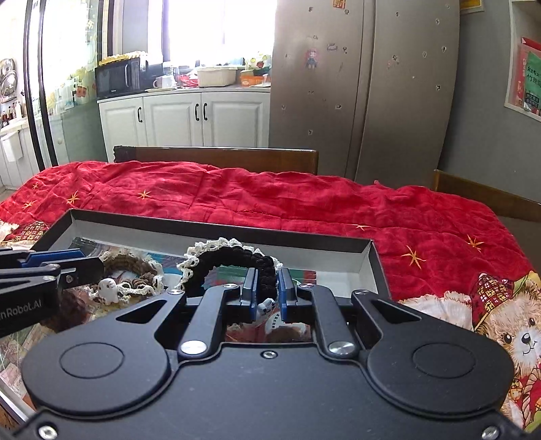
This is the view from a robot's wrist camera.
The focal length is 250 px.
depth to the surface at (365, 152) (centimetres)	115
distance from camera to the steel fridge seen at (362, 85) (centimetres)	99
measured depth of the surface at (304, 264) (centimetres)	22
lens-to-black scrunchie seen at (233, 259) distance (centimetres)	15
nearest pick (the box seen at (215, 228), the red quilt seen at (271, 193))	box
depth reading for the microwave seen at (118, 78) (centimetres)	140
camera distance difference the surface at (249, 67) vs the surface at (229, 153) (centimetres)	101
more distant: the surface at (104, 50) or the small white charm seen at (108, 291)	surface at (104, 50)
